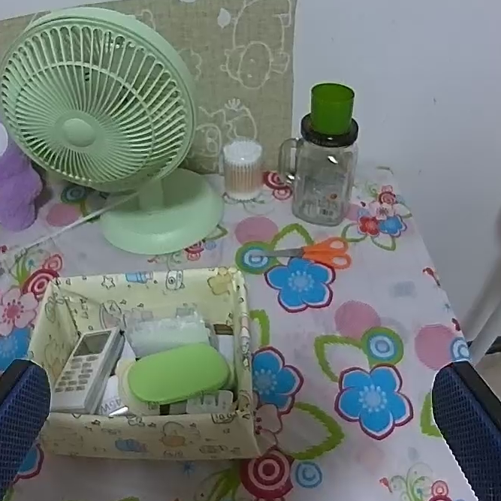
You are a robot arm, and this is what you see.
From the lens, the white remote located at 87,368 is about 40.8cm away.
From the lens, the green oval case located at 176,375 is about 40.0cm away.
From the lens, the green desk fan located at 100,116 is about 40.7cm away.
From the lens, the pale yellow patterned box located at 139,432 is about 33.3cm away.
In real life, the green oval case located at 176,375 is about 9.1cm long.
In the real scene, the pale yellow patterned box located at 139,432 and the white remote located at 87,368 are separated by 10.3cm, point to point.
